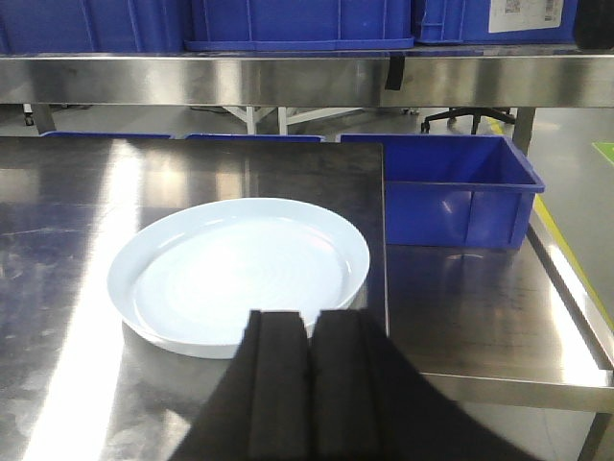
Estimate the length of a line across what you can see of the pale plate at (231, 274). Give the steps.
True size ≈ 17.7 cm
Edge pixels: (121, 314), (356, 229)
Apparent size = √((356 − 121)² + (314 − 229)²) = 250 px
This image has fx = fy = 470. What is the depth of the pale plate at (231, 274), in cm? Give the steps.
Depth = focal length × true size / apparent size = 470 × 17.7 / 250 = 33.3 cm
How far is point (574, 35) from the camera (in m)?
0.644
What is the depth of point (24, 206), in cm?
46.7
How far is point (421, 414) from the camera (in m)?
0.075
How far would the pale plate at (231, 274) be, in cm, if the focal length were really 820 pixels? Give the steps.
Depth = focal length × true size / apparent size = 820 × 17.7 / 250 = 58.1 cm
